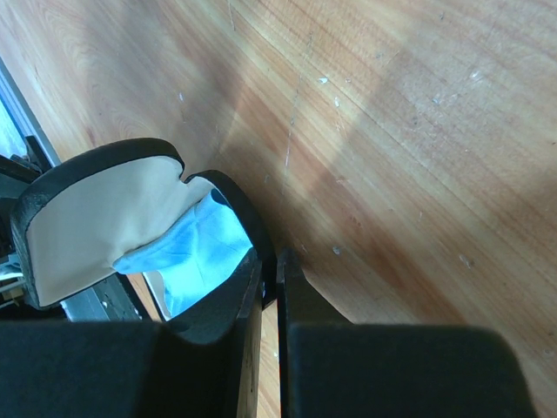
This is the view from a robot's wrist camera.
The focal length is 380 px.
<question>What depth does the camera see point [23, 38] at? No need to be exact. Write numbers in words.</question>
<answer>Thirty-six centimetres.</answer>
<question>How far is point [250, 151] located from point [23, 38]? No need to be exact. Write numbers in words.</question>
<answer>Thirty-five centimetres.</answer>
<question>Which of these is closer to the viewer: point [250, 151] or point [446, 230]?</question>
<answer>Point [446, 230].</answer>
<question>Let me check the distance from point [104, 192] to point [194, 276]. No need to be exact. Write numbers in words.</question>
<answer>Seven centimetres.</answer>
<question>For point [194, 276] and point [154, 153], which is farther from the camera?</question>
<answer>Point [194, 276].</answer>
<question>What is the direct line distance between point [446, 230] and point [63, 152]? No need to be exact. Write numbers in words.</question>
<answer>Forty centimetres.</answer>
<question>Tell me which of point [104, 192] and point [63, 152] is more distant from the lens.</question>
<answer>Point [63, 152].</answer>
